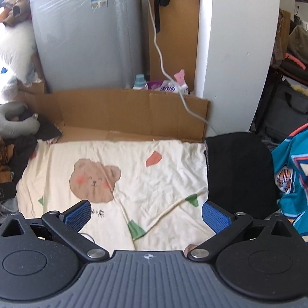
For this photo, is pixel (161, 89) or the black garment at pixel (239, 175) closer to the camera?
black garment at pixel (239, 175)
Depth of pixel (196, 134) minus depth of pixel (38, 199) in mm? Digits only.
180
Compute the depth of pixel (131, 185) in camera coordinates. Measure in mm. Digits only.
587
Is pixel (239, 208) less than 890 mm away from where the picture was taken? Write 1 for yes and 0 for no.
1
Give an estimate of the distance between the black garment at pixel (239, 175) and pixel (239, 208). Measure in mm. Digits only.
104
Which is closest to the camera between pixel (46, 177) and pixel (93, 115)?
pixel (46, 177)
